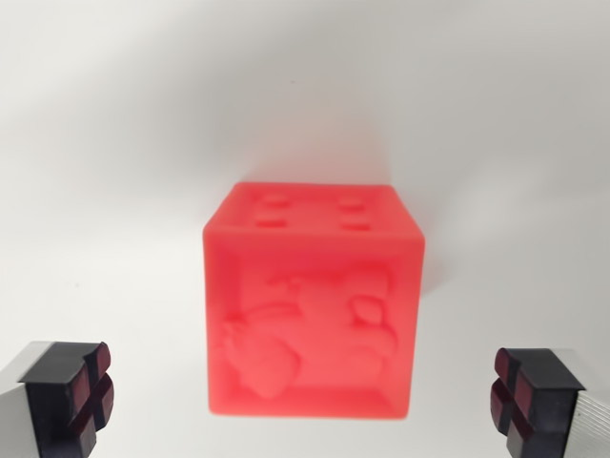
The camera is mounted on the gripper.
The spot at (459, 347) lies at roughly 18.2 cm from the camera.
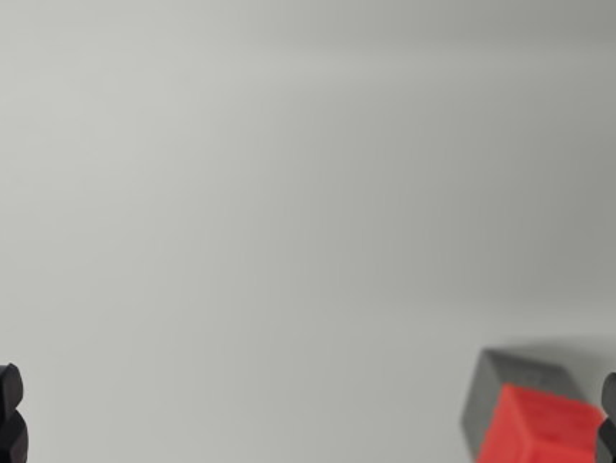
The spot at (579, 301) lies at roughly 44.3 cm from the camera.
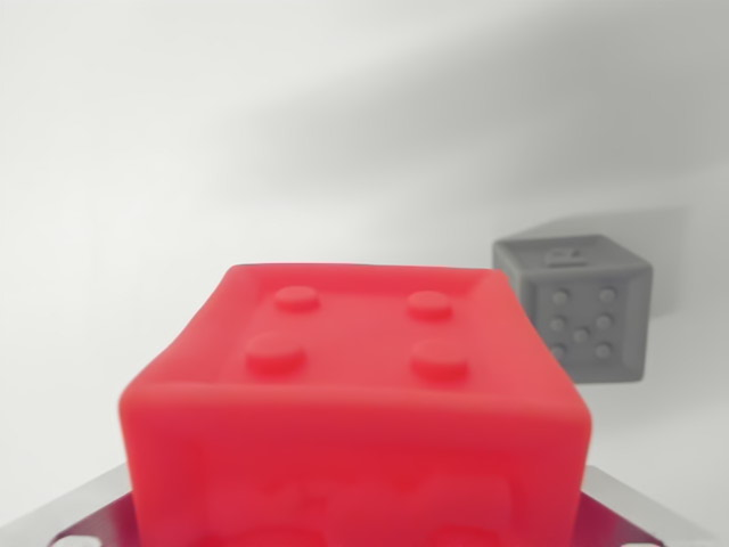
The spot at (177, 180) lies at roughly 27.8 cm from the camera.
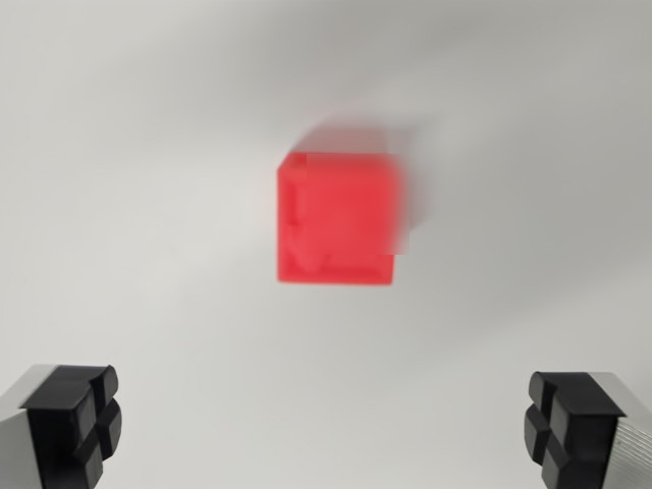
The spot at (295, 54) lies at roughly 25.7 cm from the camera.
